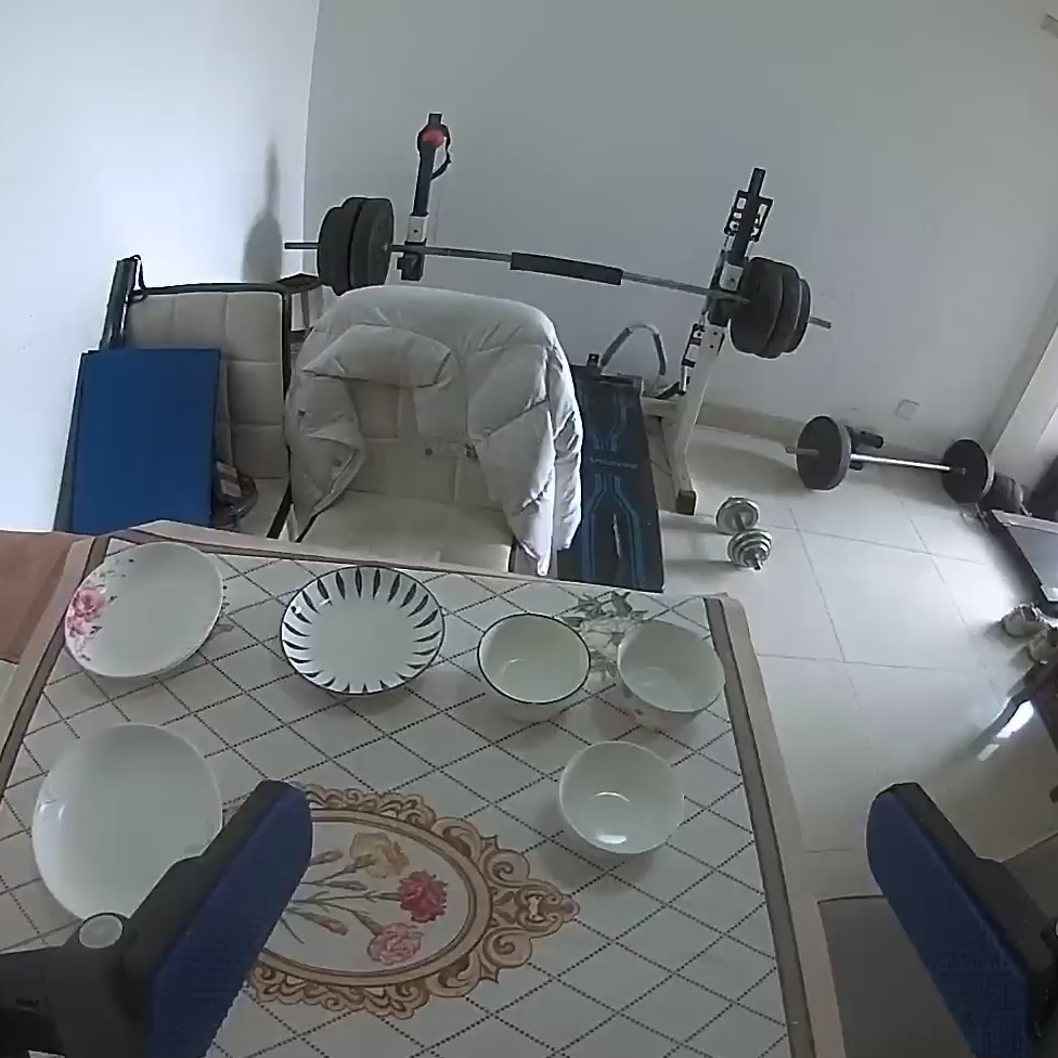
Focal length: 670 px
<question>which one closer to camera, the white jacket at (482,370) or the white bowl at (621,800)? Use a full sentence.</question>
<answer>Between the white jacket at (482,370) and the white bowl at (621,800), the one that comes first in depth is the white bowl.</answer>
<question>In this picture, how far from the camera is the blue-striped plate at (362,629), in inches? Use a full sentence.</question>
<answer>From the lens, the blue-striped plate at (362,629) is about 28.3 in away.</answer>
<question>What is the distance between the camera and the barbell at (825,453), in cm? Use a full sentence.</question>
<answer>The barbell at (825,453) sits 236.8 cm from the camera.</answer>
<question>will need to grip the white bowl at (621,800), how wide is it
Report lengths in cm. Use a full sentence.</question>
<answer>Edge to edge, the white bowl at (621,800) spans 12.0 cm.</answer>
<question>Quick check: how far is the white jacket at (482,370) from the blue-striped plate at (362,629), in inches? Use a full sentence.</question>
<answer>The segment joining the white jacket at (482,370) and the blue-striped plate at (362,629) has a length of 24.9 in.</answer>
